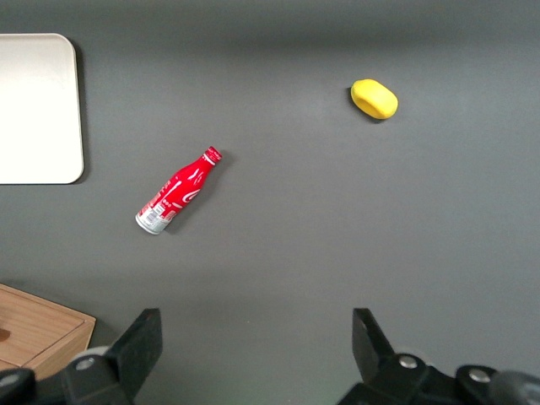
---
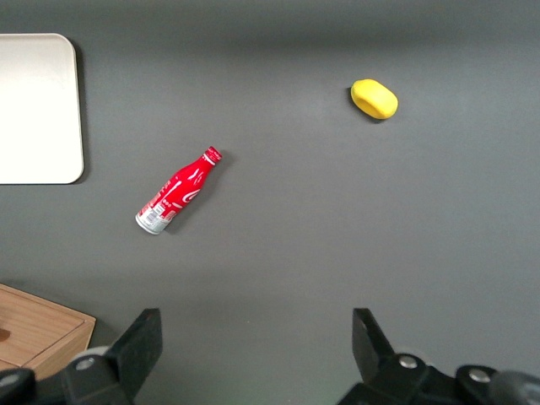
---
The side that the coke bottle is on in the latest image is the left.
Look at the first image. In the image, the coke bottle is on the left.
